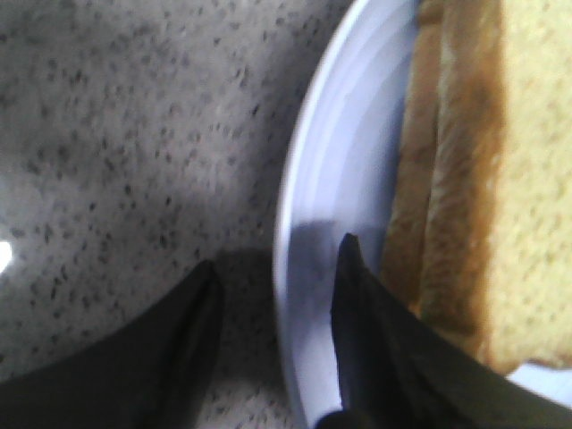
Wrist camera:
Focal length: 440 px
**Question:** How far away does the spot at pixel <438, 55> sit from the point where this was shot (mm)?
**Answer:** 133

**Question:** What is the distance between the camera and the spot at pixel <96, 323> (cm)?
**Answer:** 11.6

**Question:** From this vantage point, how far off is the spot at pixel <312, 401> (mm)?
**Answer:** 122

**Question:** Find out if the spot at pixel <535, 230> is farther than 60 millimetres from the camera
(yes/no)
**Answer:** yes

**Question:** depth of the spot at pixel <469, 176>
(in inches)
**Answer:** 3.9

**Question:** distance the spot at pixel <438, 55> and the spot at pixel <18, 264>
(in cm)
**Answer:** 12.8

